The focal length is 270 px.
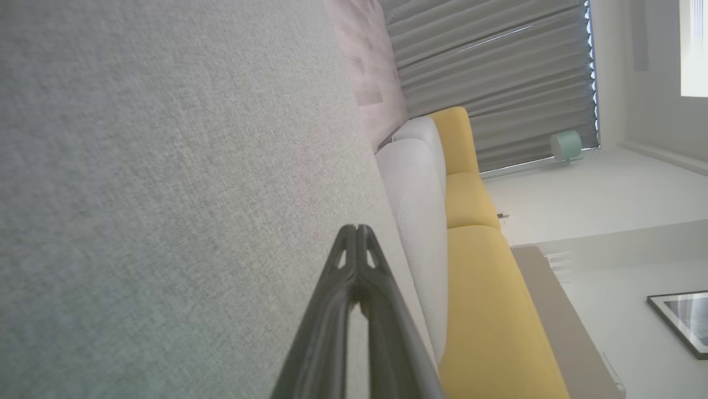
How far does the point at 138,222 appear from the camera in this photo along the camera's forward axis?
0.334 feet

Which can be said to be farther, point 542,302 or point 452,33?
point 452,33

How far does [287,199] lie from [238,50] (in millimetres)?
98

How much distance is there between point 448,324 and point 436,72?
3.106 metres

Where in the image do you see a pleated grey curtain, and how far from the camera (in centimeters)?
(497,83), 306.9 centimeters

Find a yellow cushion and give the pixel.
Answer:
(475, 277)

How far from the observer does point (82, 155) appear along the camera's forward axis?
0.292ft

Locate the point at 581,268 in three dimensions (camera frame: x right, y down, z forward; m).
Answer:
(1.511, 0.374, 1.750)

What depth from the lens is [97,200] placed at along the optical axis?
9.1cm

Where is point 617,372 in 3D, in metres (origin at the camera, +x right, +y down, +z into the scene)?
(1.188, 0.720, 1.144)

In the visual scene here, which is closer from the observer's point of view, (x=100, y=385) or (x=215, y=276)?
(x=100, y=385)

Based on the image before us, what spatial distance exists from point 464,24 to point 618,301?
118.20 inches

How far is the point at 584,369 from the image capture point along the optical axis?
0.950 metres

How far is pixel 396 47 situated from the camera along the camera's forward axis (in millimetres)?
3209

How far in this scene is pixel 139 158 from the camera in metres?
0.105

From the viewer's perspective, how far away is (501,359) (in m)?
0.818

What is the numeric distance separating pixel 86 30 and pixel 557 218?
2.482 metres

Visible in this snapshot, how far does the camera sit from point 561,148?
2733 mm

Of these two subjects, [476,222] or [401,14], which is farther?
[401,14]
